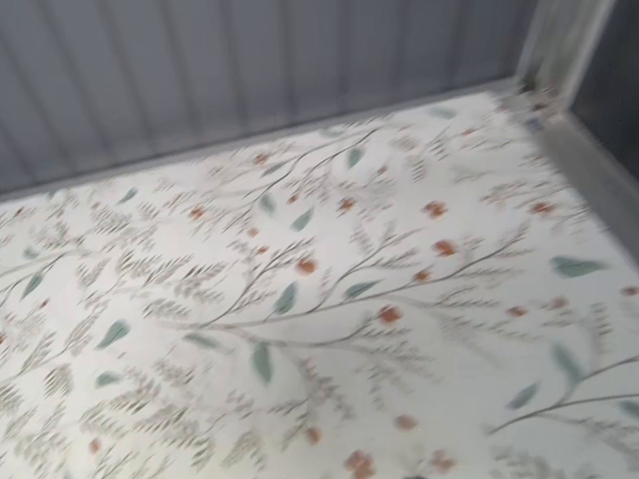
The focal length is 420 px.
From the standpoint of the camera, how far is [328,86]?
498 millimetres

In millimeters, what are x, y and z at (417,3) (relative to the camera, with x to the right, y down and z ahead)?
(85, -212, 460)

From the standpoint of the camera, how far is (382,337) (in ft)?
1.07

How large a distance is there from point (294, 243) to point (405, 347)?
0.12m

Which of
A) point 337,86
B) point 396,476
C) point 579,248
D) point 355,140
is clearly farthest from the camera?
point 337,86

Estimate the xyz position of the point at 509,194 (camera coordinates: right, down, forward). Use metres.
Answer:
(0.146, -0.033, 0.410)

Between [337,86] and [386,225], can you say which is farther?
[337,86]

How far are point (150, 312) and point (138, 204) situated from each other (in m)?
0.14

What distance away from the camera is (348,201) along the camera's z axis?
0.41m

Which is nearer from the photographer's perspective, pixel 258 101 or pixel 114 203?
pixel 114 203

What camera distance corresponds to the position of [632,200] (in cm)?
43.0

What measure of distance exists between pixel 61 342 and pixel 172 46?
29.7 cm

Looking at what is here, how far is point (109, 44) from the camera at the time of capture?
15.68 inches

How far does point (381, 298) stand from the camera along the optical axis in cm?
34.6

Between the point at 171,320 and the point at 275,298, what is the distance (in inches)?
3.48

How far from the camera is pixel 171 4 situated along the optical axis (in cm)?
39.2

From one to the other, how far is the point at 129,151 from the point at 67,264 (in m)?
0.17

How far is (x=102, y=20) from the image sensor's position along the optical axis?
381mm

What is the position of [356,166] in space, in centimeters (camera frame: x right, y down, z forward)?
(3.0, -6.6, 44.3)

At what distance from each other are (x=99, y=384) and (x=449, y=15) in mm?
463

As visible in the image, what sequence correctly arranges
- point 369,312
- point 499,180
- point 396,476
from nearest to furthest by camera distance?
point 396,476 → point 369,312 → point 499,180

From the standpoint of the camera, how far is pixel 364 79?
1.651 ft

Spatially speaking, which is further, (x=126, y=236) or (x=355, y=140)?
(x=355, y=140)
